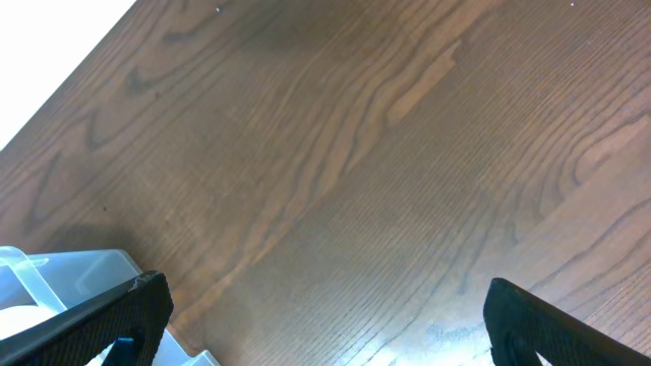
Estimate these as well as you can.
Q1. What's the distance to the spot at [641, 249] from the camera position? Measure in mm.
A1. 326 mm

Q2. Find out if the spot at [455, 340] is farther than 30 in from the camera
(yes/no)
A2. No

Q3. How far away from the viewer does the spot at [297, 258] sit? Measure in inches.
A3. 14.7 in

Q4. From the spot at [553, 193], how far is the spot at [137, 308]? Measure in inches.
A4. 15.2 in

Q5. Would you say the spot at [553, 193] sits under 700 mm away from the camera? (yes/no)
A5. Yes

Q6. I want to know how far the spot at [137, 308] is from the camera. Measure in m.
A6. 0.083 m

